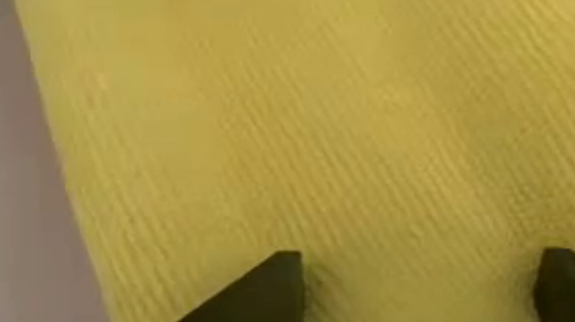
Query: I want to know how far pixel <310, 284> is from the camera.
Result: 11.3 cm.
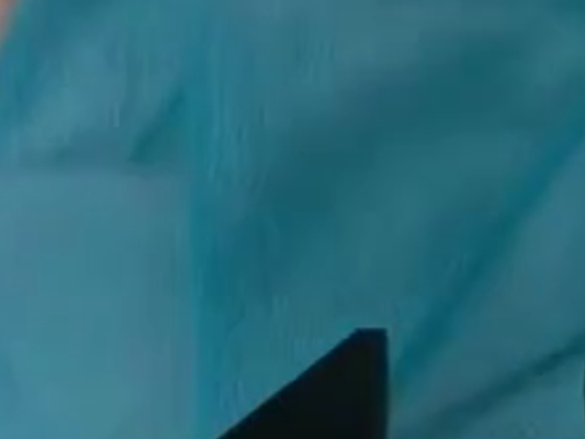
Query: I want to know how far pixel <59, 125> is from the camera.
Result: 22.0 cm.
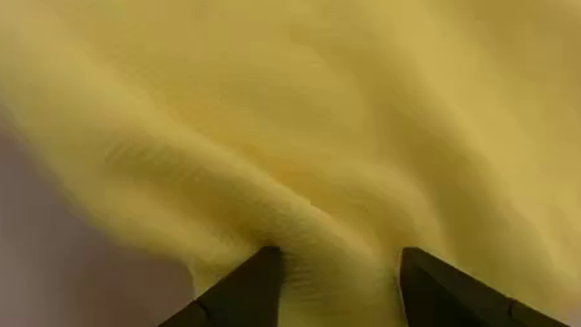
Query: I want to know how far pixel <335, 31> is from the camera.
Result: 11.3 cm.
